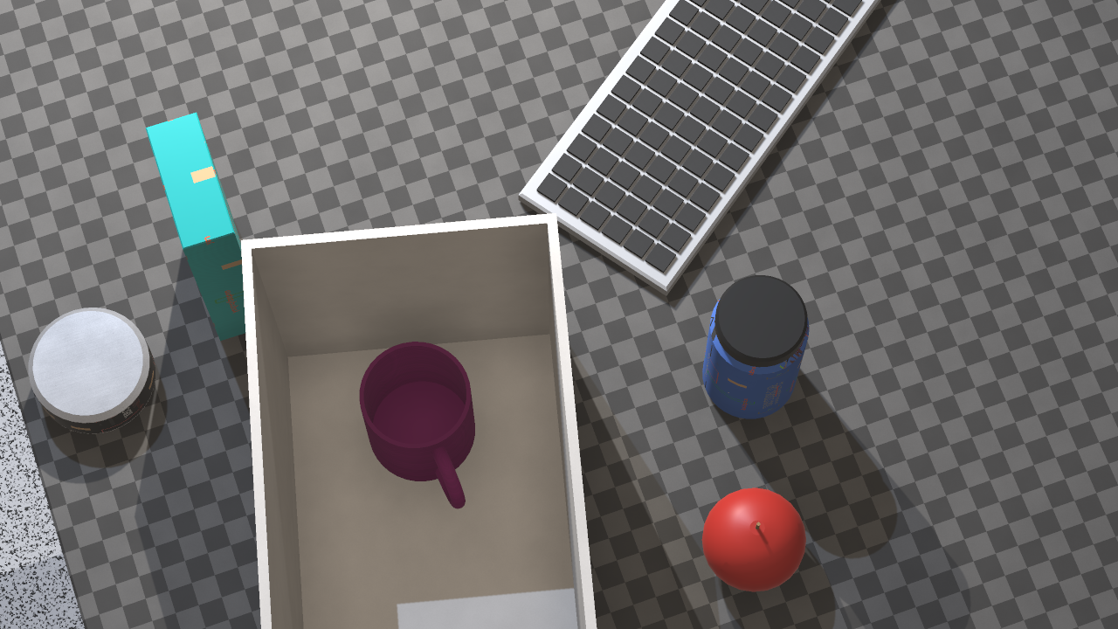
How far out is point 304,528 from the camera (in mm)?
1740

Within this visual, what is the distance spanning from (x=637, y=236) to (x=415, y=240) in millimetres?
254

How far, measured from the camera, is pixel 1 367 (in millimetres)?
2672

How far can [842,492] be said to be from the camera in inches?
68.89

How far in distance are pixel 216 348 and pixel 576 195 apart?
11.07 inches

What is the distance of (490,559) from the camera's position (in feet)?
5.68

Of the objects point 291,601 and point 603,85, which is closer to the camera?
point 291,601

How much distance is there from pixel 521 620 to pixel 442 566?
6.7cm

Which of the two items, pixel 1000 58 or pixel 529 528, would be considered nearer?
pixel 529 528

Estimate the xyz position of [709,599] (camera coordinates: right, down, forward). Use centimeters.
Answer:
(10.4, 19.7, 172.5)

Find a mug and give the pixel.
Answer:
(419, 414)

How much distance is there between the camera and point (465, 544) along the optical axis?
1.74 meters

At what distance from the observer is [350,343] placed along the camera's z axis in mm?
1767

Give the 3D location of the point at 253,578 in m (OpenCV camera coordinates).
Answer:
(-0.211, 0.183, 1.731)

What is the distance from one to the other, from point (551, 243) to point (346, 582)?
1.014 ft

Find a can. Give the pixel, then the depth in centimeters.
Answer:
(92, 370), 174.5 centimeters

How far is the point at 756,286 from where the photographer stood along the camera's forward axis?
1.66 meters

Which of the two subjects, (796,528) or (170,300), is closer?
(796,528)

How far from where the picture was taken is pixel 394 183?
182.9 cm
